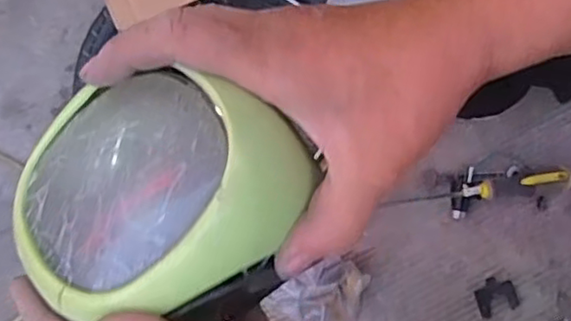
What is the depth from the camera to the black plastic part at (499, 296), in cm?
77.6
